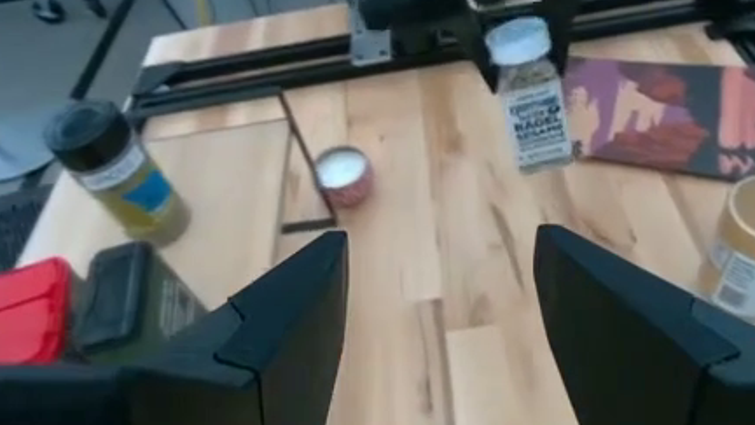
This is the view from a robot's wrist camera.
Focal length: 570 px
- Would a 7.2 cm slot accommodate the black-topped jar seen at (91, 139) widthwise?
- yes
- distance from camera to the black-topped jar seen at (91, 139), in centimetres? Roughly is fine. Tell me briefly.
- The z-distance from the camera to the black-topped jar seen at (91, 139) is 33 cm.
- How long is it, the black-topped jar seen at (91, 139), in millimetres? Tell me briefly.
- Measured along its longest side, the black-topped jar seen at (91, 139) is about 112 mm.
